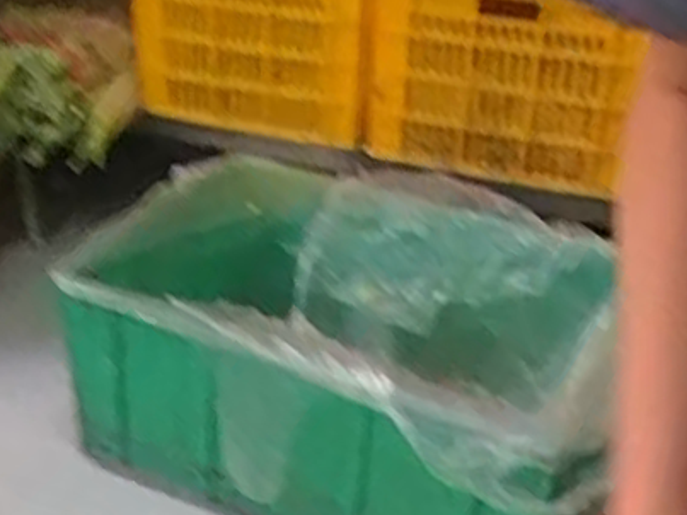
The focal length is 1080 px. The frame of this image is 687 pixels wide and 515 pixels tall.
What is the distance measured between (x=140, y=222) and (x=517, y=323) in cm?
43.1

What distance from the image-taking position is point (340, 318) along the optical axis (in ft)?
3.910

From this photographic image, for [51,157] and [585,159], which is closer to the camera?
[585,159]

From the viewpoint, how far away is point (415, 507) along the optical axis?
98.4 centimetres

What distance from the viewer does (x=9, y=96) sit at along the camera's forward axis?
1579mm

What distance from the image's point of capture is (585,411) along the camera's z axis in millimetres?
885

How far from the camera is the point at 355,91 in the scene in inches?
60.49

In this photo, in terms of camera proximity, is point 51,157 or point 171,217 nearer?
point 171,217

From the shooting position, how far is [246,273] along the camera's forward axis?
1180 millimetres

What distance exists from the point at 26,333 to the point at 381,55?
0.630m

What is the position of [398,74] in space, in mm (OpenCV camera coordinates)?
(72, -243, 1458)

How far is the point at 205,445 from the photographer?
3.557ft

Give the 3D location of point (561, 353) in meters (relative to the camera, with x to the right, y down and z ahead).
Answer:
(0.239, 0.106, 1.206)

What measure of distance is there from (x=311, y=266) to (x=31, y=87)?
0.680 metres

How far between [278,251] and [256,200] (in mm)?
82

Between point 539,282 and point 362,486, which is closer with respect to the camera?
point 362,486

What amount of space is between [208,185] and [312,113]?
325 mm

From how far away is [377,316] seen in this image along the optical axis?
119.8cm

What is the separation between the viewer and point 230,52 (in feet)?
5.161

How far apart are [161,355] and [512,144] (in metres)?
0.572

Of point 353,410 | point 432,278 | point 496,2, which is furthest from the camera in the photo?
point 496,2

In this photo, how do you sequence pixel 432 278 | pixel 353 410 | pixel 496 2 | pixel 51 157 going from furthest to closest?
pixel 51 157, pixel 496 2, pixel 432 278, pixel 353 410

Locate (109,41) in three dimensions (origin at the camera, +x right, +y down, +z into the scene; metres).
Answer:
(-0.398, -0.367, 1.840)
